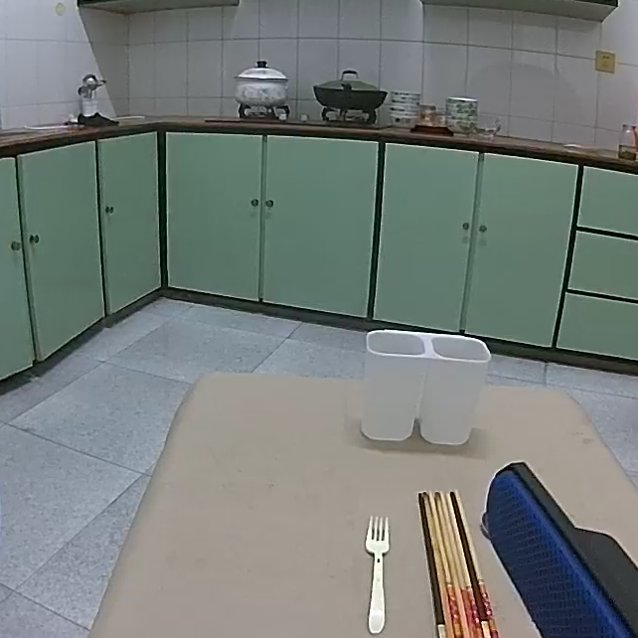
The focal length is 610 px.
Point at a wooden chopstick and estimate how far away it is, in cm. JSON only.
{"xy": [437, 589], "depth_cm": 48.4}
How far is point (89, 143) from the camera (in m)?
2.078
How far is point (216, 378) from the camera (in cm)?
88.9
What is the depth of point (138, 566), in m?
0.519
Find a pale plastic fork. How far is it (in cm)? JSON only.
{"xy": [377, 540], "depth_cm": 55.6}
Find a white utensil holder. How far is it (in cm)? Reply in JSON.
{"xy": [426, 383], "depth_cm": 69.5}
